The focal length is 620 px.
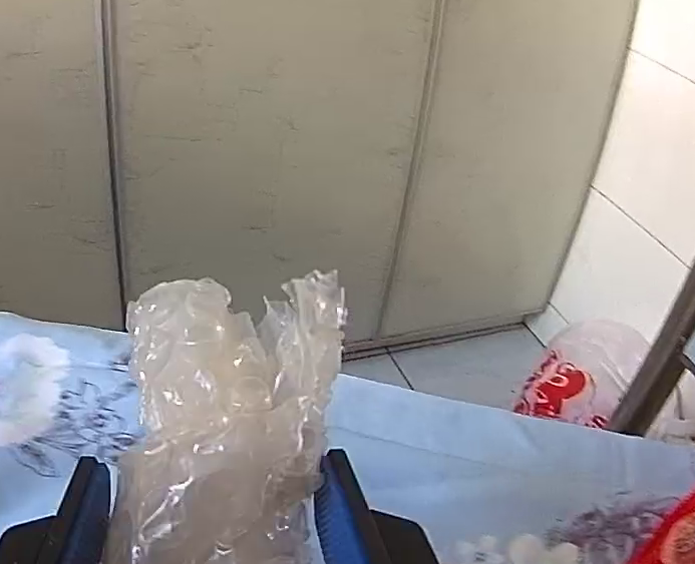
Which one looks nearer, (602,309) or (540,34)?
(540,34)

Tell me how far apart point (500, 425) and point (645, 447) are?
3.62 inches

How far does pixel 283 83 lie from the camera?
2.240ft

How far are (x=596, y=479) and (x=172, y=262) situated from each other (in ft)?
1.969

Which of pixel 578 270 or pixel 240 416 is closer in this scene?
pixel 240 416

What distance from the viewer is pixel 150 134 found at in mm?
650

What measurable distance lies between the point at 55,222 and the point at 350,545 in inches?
26.44

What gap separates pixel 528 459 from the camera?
0.298m

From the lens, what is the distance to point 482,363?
109.7 centimetres

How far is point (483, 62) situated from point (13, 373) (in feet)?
2.294

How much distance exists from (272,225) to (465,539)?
0.581 metres

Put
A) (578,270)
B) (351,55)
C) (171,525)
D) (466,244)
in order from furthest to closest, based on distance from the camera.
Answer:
(578,270) → (466,244) → (351,55) → (171,525)

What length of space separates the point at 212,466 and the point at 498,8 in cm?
78.1

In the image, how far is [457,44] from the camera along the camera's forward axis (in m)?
0.747

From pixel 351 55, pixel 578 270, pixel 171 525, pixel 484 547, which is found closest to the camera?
pixel 171 525

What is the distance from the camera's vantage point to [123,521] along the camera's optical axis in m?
0.100

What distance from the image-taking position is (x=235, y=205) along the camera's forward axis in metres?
0.752

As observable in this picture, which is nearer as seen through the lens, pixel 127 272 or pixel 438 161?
pixel 127 272

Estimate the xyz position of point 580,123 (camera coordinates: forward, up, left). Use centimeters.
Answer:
(91.5, 24.8, -37.9)

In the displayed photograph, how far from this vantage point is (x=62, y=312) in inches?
28.83

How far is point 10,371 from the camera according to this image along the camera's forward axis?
11.32 inches

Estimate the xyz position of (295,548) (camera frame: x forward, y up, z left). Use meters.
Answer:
(0.107, -0.049, 0.008)

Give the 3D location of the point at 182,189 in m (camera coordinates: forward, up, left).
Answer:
(0.709, 0.111, 0.194)
